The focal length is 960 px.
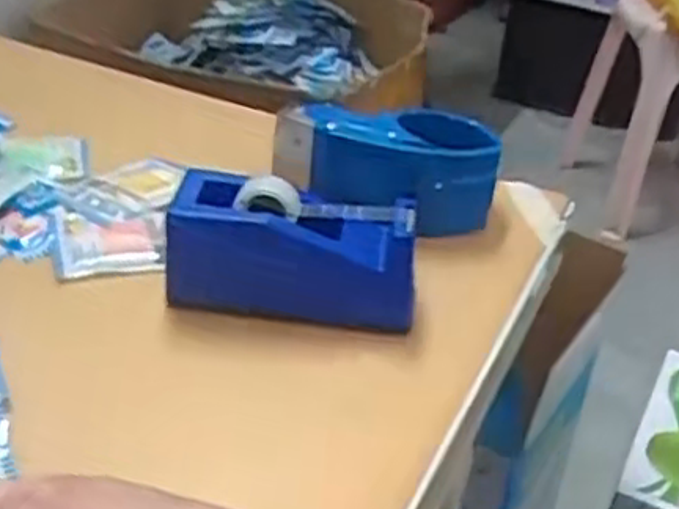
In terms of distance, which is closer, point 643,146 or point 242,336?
point 242,336

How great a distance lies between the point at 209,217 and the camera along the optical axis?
0.555 meters

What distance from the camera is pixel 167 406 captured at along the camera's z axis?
0.600 m

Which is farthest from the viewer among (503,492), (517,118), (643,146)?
(517,118)

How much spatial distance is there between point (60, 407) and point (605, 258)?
1.772ft

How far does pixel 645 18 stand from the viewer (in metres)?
1.710

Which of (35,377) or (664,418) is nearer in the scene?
(35,377)

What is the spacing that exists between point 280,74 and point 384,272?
0.940 metres

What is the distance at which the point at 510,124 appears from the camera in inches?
89.96

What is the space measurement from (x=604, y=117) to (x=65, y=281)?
160.4 centimetres

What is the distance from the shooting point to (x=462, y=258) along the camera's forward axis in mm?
709

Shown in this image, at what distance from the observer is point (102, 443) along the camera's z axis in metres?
0.629

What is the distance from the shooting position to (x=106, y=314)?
0.595m

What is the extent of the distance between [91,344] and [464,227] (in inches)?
10.40

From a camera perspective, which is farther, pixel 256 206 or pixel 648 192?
pixel 648 192

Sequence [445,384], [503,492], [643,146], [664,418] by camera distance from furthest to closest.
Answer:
[643,146] > [664,418] > [503,492] > [445,384]

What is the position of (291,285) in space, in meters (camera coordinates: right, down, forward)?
(-0.029, 0.018, 0.576)

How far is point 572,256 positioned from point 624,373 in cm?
81.5

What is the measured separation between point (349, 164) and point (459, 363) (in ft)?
0.811

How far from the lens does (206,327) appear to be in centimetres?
58.6

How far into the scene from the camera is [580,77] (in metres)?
2.468

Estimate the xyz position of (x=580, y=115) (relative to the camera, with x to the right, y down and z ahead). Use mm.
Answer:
(506, -292, 2009)

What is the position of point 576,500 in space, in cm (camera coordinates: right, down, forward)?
(32.7, 34.0, 132.4)
